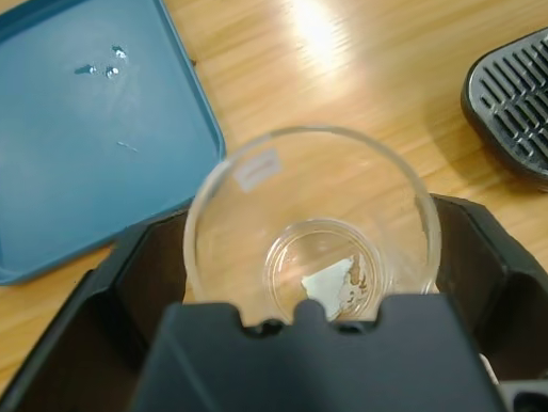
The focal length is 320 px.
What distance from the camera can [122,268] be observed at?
0.082m

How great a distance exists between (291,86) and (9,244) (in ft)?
0.660

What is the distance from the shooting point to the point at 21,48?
280 mm

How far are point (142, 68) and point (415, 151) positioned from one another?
0.195m

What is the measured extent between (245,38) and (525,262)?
0.756 feet

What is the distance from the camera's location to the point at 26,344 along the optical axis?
180 mm

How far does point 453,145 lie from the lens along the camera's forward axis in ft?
0.583

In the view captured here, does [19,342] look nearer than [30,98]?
Yes

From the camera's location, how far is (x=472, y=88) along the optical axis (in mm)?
161

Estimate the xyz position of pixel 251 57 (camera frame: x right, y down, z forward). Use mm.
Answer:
(-15, -103, 233)

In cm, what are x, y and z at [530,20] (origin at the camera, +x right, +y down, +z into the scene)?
(16.9, -12.2, 20.1)

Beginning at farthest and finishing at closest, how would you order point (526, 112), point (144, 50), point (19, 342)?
point (144, 50)
point (19, 342)
point (526, 112)

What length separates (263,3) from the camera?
0.251 meters

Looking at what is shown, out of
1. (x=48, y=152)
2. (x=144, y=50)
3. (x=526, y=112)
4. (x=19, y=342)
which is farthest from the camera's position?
(x=144, y=50)

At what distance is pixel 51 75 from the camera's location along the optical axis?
25.9cm

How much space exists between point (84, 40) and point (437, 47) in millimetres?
259

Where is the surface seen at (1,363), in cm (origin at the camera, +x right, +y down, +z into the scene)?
(-15.0, 8.7, 17.8)

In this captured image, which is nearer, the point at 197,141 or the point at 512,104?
the point at 512,104

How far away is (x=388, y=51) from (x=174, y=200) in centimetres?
16.8

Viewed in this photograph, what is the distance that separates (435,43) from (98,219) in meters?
0.240

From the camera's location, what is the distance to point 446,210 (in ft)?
0.321

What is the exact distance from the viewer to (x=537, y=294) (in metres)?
0.064

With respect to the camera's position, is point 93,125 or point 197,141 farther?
point 93,125
